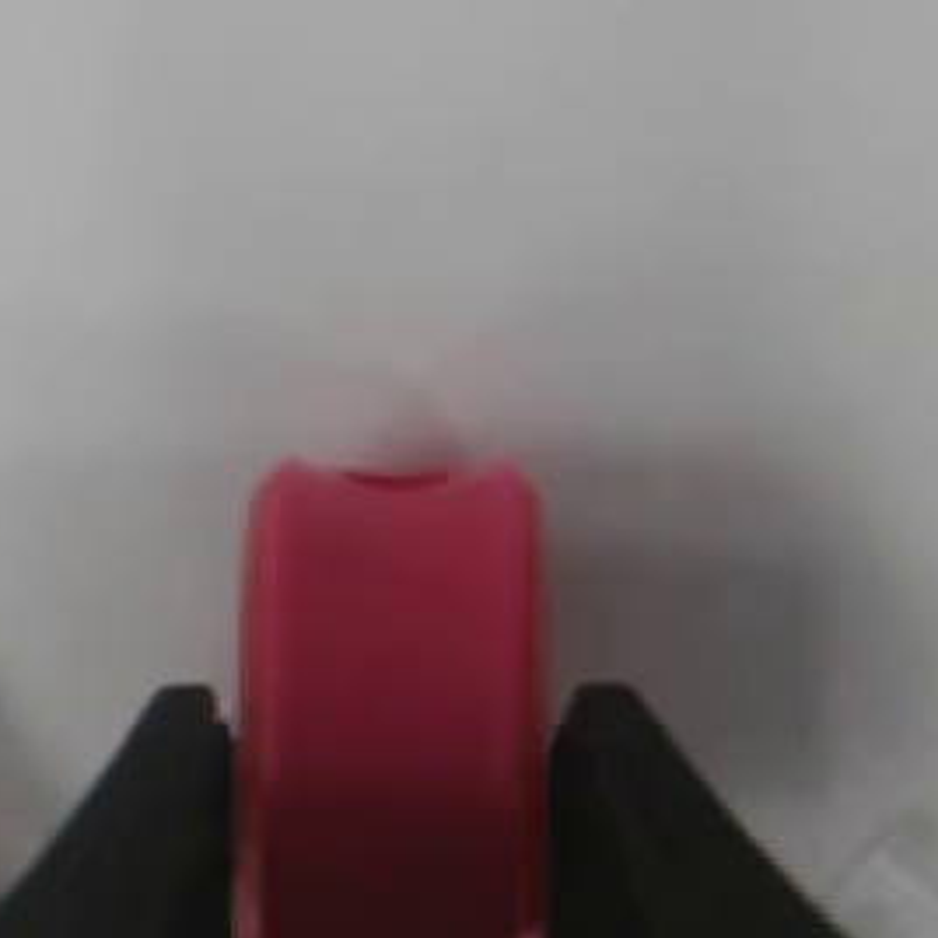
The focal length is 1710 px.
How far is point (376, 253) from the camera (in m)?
0.129
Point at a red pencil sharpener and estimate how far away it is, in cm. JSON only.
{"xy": [386, 778], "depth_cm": 10.4}
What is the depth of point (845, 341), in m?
0.129
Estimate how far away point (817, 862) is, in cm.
13.6
